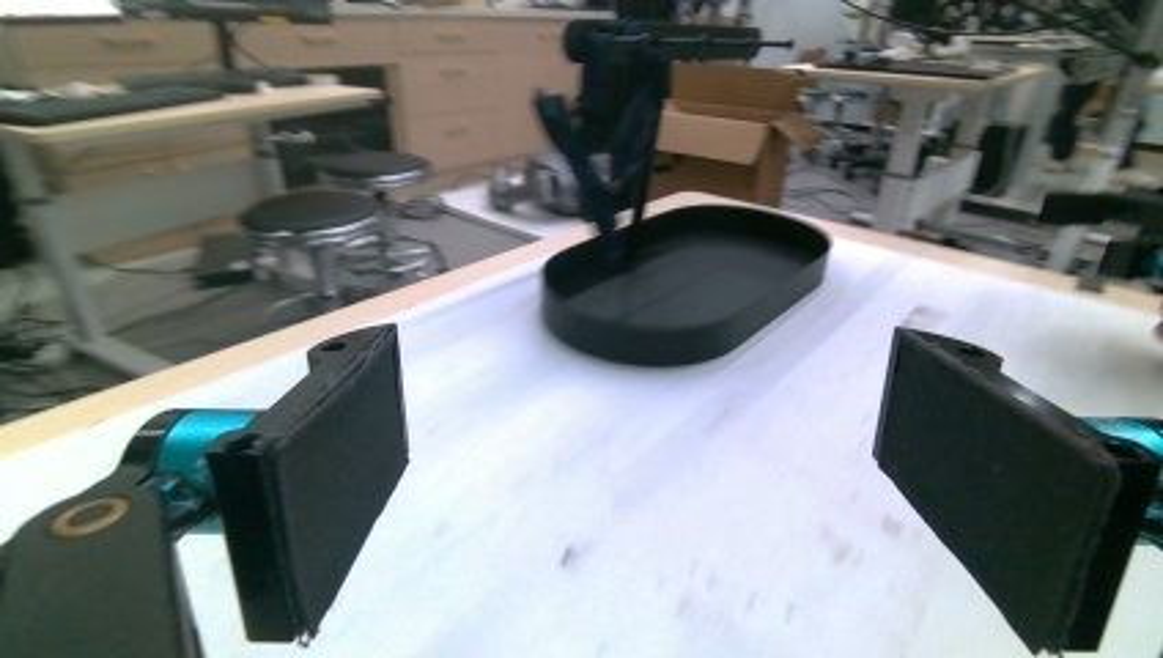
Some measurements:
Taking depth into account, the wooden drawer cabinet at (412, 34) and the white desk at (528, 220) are 1.018 m apart.
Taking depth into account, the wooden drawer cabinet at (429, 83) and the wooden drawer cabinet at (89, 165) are 1.421 m apart.
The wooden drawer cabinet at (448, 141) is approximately 0.270 m in width.
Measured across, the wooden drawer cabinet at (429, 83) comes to 0.253 m.
